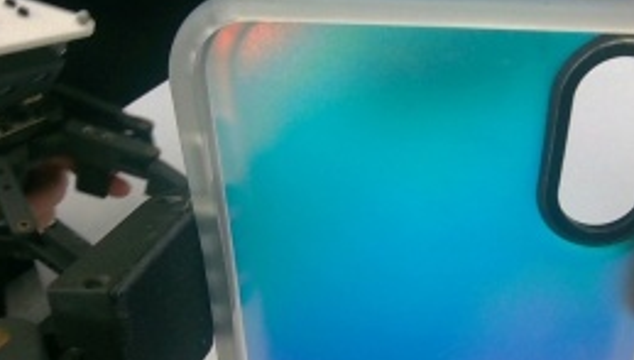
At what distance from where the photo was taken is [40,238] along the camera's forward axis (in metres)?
0.250

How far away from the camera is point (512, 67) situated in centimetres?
6.7

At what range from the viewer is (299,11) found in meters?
0.070

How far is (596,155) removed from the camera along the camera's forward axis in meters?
0.293

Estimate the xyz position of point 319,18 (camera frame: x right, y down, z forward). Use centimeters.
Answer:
(0.1, -2.0, 7.0)

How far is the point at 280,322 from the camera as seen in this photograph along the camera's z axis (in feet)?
0.284

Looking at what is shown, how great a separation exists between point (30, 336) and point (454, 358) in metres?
0.061

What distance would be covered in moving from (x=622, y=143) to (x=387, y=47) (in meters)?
0.279

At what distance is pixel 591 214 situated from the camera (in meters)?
0.270

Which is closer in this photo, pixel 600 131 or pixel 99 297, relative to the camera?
pixel 99 297

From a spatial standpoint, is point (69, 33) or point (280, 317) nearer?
point (280, 317)

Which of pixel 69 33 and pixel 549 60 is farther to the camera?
pixel 69 33

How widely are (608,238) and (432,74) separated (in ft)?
0.117

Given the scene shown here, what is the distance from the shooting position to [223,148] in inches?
3.07

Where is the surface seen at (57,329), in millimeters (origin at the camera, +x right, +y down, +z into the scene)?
(-33, 19, 71)

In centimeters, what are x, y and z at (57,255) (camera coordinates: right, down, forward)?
(-11.3, 3.4, 24.9)

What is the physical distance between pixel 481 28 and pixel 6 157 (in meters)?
0.269

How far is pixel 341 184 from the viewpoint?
0.077 meters

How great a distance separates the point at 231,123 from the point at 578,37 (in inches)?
1.86

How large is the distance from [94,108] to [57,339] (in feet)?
0.869

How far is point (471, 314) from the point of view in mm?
81
